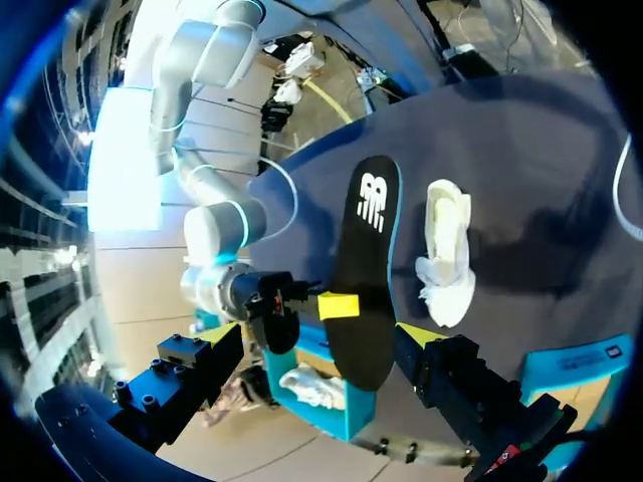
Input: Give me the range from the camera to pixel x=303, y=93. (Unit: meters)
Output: 1.921 meters
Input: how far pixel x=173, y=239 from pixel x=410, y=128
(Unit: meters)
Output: 2.079 meters
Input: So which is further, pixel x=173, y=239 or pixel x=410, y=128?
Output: pixel x=173, y=239
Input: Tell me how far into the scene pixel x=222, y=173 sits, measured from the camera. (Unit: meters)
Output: 1.996 meters
